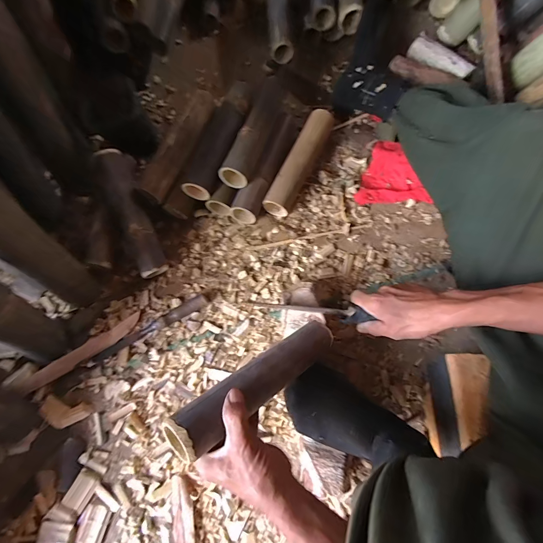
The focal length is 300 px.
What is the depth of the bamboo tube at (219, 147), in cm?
63.8
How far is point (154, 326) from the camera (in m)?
0.575
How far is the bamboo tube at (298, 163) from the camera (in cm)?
66.3
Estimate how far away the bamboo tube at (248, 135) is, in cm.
63.4
